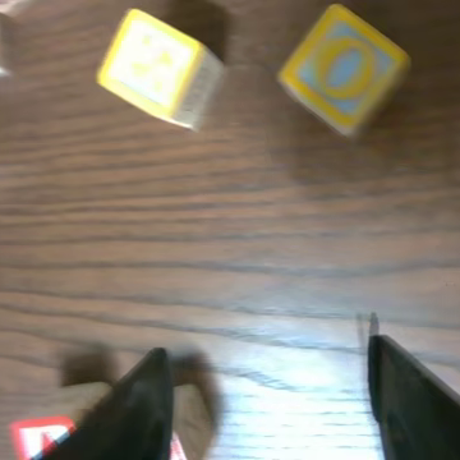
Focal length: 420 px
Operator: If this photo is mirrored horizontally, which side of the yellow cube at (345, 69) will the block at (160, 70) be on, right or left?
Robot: right
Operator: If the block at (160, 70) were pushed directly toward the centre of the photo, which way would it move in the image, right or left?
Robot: right
